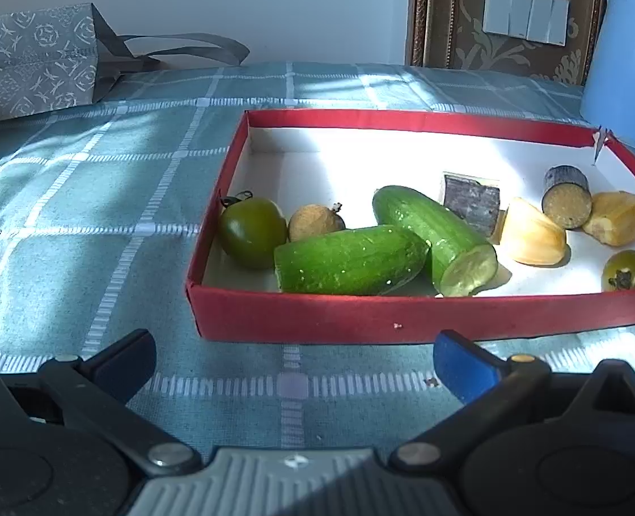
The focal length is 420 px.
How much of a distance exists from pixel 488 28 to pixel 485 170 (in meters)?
0.443

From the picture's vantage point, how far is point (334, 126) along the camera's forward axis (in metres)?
0.308

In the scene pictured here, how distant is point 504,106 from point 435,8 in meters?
0.237

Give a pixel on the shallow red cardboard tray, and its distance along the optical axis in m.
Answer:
[456, 316], 0.165 m

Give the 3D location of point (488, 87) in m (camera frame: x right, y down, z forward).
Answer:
(0.234, -0.225, 0.504)

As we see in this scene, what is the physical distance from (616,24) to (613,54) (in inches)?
1.58

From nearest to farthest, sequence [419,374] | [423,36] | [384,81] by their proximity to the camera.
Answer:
[419,374] → [384,81] → [423,36]

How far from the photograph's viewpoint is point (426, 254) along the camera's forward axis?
19.2cm

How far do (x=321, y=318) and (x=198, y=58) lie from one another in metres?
0.484

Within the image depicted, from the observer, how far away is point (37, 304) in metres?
0.184

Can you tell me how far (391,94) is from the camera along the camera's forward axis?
448mm

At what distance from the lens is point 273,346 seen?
0.181m

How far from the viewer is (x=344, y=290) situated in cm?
17.2

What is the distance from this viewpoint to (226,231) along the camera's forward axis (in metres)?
0.199

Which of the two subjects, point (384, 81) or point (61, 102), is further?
point (384, 81)

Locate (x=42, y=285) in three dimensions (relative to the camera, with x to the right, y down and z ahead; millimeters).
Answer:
(-149, 17, 195)

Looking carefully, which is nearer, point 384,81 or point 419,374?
point 419,374

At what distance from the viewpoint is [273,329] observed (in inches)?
6.77

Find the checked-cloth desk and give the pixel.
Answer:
(82, 211)
